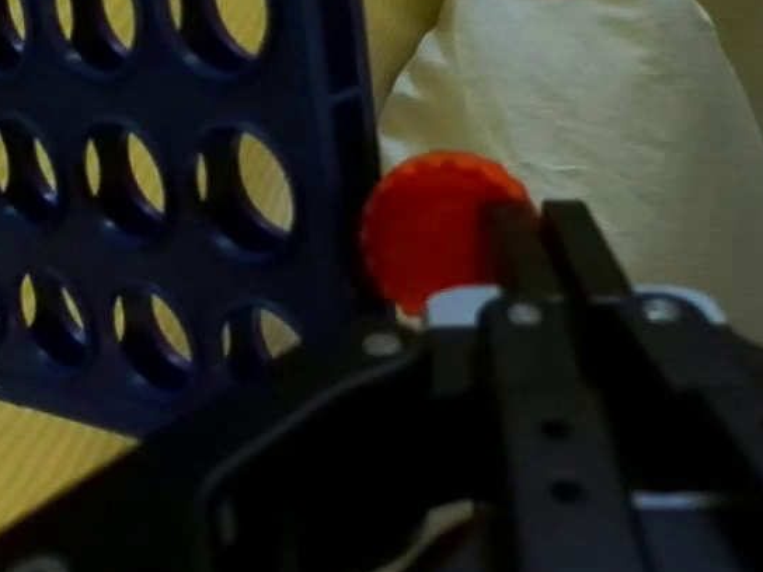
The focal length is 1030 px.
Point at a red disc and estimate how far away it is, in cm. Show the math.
Position in the image: (422, 212)
Edges: (365, 259), (523, 186)
Span in pixels = sqrt((523 - 365)^2 + (259 - 186)^2) = 174 px
Real span: about 3.0 cm
Distance from the camera = focal length * real span / span in pixels = 1030 * 3.0 / 174 = 17.8 cm
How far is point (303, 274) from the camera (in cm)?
18.5
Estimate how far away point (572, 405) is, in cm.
10.0
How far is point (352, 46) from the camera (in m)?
0.178
